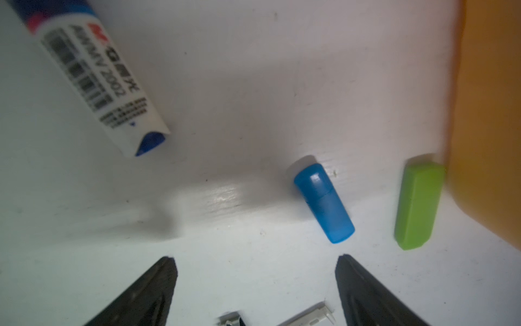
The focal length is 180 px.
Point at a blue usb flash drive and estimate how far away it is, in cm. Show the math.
Pixel: (324, 200)
Opposite edges: (312, 212), (338, 195)
Apparent size = sqrt((338 - 312)**2 + (212 - 195)**2) = 31 px
Physical size ~ 1.6 cm
Depth = focal length * physical size / apparent size = 180 * 1.6 / 31 = 9.3 cm
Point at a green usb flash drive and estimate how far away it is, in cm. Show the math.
Pixel: (418, 203)
Opposite edges: (406, 250), (428, 158)
Apparent size = sqrt((428 - 406)**2 + (250 - 158)**2) = 95 px
Physical size ~ 5.8 cm
Depth = focal length * physical size / apparent size = 180 * 5.8 / 95 = 11.0 cm
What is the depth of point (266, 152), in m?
0.09
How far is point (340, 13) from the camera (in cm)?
7.3
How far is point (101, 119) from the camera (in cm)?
6.5
